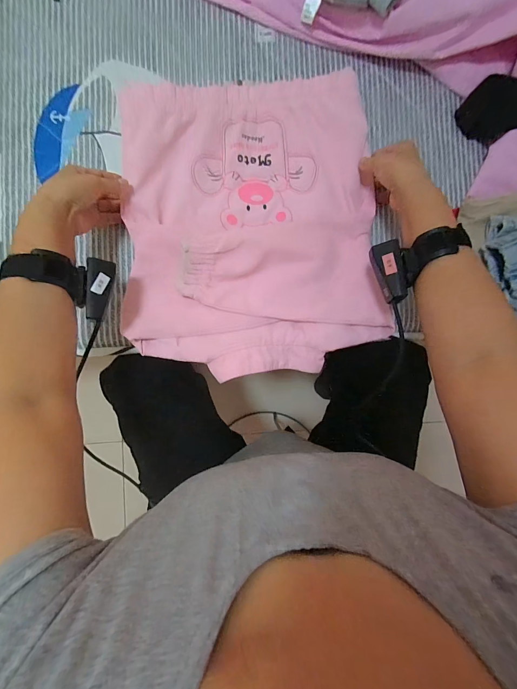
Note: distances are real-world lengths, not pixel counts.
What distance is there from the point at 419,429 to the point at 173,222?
482 millimetres

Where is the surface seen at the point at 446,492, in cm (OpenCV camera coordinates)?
(15.2, 12.0, 24.2)

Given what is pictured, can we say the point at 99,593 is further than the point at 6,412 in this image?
No

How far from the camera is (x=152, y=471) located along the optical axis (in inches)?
18.24

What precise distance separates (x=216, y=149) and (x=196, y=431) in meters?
0.43

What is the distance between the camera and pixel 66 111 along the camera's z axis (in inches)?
16.83

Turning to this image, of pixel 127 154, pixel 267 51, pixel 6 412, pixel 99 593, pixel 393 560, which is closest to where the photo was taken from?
pixel 99 593

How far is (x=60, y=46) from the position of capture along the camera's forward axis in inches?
16.91

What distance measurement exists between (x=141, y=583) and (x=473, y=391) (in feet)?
0.97

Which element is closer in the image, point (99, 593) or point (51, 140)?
point (99, 593)

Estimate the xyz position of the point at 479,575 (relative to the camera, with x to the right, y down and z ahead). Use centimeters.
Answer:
(13.3, 13.9, 17.9)

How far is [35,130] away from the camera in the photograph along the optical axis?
1.390 ft

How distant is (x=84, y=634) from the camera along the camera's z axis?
15.5cm

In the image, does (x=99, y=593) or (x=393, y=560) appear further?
(x=393, y=560)

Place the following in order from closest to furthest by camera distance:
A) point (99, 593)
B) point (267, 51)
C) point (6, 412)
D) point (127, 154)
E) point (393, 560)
point (99, 593) < point (393, 560) < point (6, 412) < point (127, 154) < point (267, 51)

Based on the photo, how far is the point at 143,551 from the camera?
20.7 centimetres

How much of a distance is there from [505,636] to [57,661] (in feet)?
0.73

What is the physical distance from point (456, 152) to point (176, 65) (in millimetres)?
450

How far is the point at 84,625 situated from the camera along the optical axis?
0.16 meters

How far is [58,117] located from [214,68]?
0.779ft

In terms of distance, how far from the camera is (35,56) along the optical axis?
42.5 cm

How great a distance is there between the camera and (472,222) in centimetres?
41.4

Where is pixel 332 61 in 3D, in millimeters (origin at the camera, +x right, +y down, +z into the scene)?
(114, -438, 463)
